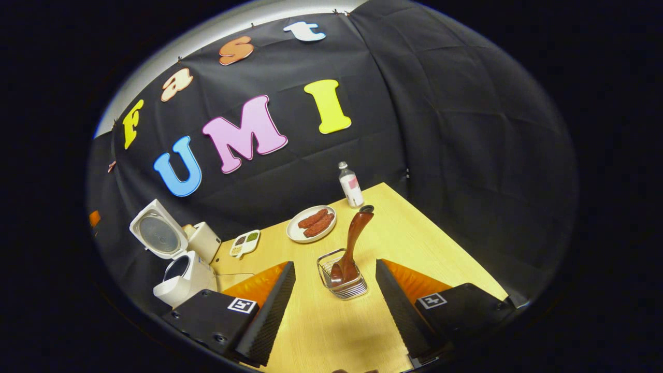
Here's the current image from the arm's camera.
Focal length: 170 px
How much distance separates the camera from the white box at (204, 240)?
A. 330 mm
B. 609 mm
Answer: B
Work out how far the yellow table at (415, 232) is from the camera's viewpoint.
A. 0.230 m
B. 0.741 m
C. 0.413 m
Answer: C
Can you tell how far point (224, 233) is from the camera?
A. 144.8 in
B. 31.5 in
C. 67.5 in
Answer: B
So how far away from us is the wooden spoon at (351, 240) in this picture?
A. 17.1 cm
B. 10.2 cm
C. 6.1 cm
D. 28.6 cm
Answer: D
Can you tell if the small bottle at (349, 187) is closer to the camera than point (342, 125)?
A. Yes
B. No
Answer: A
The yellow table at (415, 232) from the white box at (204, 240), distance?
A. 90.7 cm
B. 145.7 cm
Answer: A
